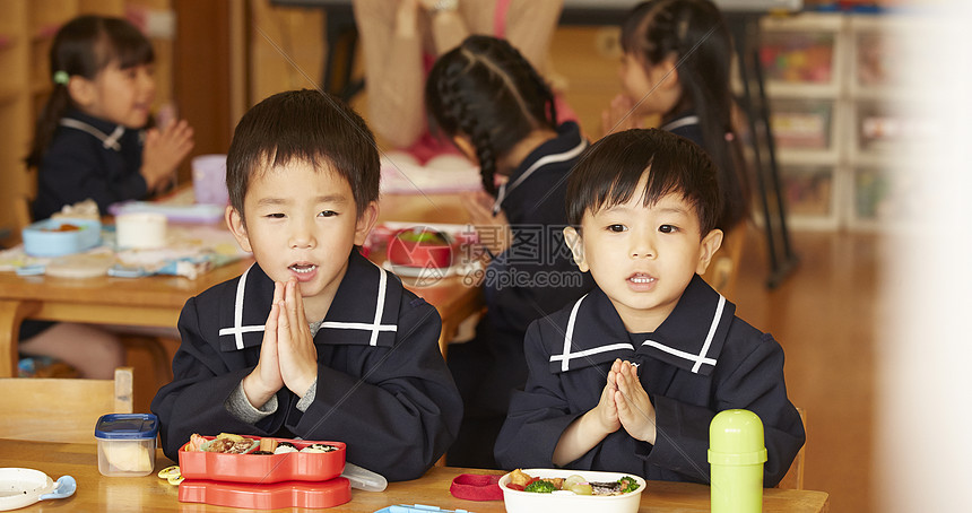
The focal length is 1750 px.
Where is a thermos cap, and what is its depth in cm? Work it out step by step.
Position in the image: (736, 438)
Edges: (709, 428), (765, 450)
Span in pixels = √((765 - 709)² + (450 - 428)²) = 60 px
True span ≈ 5.5 cm
Depth = focal length · true span / span in pixels = 1750 · 5.5 / 60 = 160.4 cm
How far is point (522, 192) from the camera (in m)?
2.640
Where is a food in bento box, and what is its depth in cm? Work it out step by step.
Position in the image: (570, 485)
Edges: (509, 483), (636, 487)
Span in pixels = √((636 - 509)² + (487 - 483)²) = 127 px
True span ≈ 12.4 cm
Depth = focal length · true span / span in pixels = 1750 · 12.4 / 127 = 170.9 cm
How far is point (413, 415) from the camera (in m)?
1.866
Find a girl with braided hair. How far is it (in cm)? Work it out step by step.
Position in the image: (506, 218)
Edges: (493, 466), (506, 42)
Span in pixels = √((506 - 493)² + (466 - 42)²) = 424 px
True span ≈ 64.3 cm
Depth = focal length · true span / span in pixels = 1750 · 64.3 / 424 = 265.4 cm
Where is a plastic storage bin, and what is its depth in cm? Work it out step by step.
Position in the image: (127, 444)
Edges: (118, 475), (136, 414)
Span in pixels = √((136 - 118)² + (475 - 414)²) = 64 px
True span ≈ 6.5 cm
Depth = focal length · true span / span in pixels = 1750 · 6.5 / 64 = 177.7 cm
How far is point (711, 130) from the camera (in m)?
2.958
